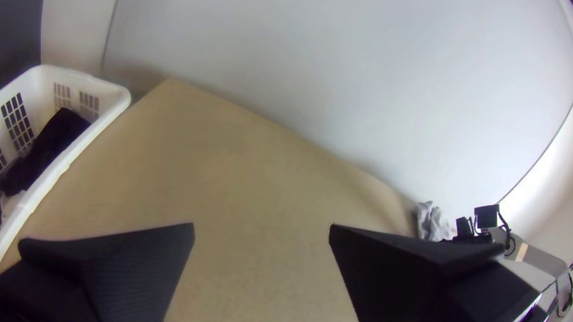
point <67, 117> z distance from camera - 37.5 cm
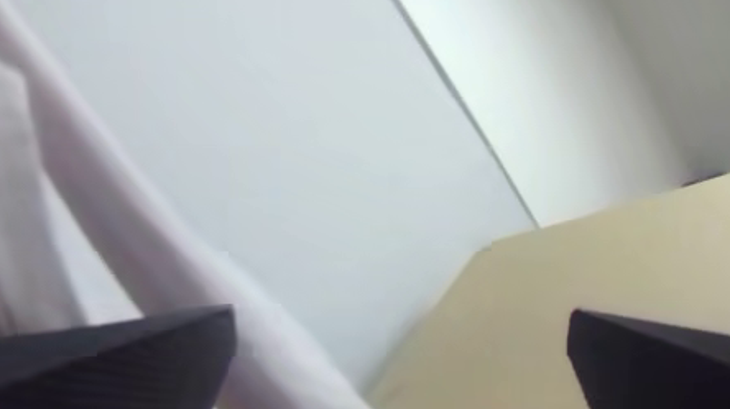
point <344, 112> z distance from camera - 90.3 cm
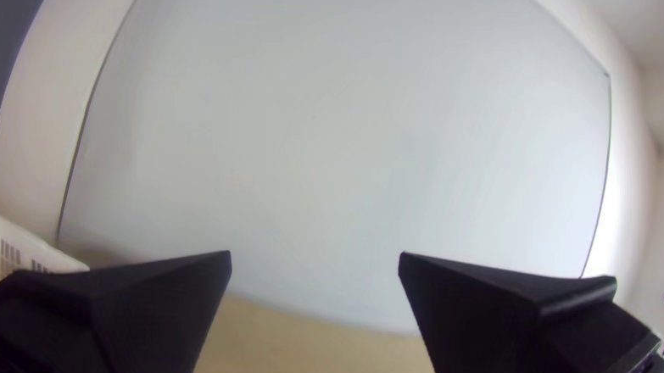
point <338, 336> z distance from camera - 53.6 cm
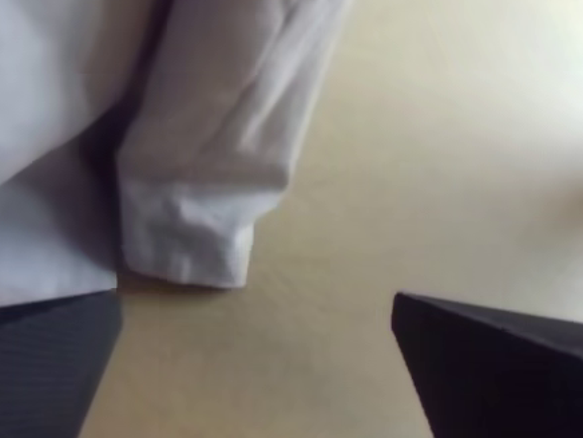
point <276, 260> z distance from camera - 20.6 cm
